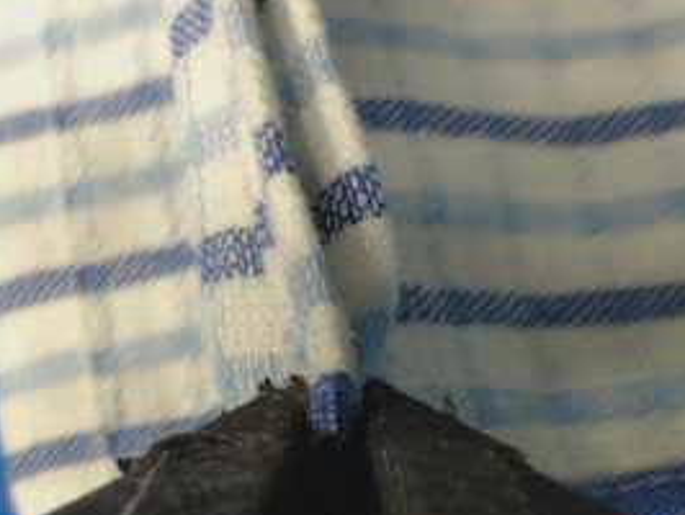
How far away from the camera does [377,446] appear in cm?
13.6

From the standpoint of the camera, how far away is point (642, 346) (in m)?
0.23

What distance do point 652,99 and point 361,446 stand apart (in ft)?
0.36

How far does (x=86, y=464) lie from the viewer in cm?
24.2

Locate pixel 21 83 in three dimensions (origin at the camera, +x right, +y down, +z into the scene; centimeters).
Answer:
(-4.9, -2.6, 25.9)

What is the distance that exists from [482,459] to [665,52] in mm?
127

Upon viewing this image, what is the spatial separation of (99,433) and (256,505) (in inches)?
5.06

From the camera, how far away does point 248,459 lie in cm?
13.0

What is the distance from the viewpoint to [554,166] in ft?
0.78

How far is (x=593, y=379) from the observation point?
230 millimetres

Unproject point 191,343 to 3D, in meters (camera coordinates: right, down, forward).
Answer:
(-0.022, 0.013, 0.244)

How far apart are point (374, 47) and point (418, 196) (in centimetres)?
2.3

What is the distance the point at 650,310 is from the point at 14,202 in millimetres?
96

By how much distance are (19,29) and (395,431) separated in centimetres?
14.3

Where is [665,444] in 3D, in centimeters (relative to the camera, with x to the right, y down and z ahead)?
(4.4, 2.5, 22.6)

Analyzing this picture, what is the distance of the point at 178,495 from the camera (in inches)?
4.71

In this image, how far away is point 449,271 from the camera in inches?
9.15

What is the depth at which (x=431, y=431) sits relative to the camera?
0.454 ft
